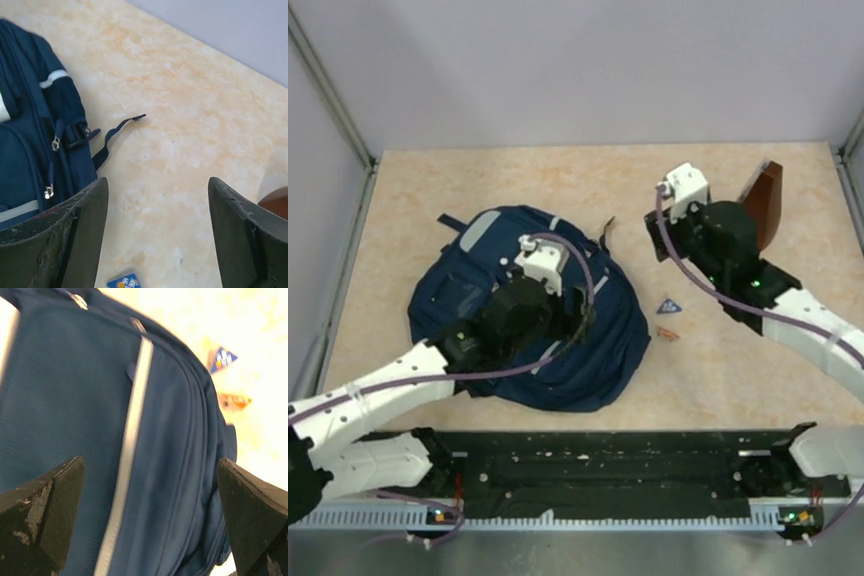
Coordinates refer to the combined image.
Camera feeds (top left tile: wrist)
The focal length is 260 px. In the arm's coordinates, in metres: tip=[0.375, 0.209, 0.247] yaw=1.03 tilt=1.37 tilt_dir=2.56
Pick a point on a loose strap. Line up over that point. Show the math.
Loose strap: pixel (118, 129)
Spot straight below the gripper: (127, 241)
Offset right in the image: about -0.026 m
Offset up in the image: about 0.168 m
Image right, in the arm's axes = (cos(yaw), sin(yaw)) = (cos(1.03), sin(1.03)) = (0.515, 0.857)
Image up, in the arm's axes = (-sin(yaw), cos(yaw)) = (-0.857, 0.515)
Move = offset right * image right + offset up * image up = -0.026 * (0.515, 0.857) + 0.168 * (-0.857, 0.515) = (-0.157, 0.064) m
New position = tip + move = (0.375, 0.209) + (-0.157, 0.064) = (0.218, 0.273) m
Distance to move = sqrt((-0.157)^2 + 0.064^2) = 0.170 m
Lined up to begin with (within 0.02 m)? 0.170 >= 0.02, so no
